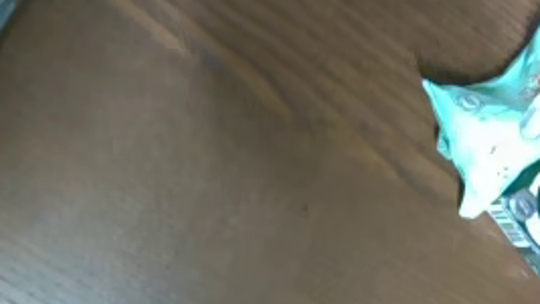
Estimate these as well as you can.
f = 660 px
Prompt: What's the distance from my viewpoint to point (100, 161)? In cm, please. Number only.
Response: 34.6

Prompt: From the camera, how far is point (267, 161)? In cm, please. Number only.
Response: 36.1

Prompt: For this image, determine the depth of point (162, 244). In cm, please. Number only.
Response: 34.7

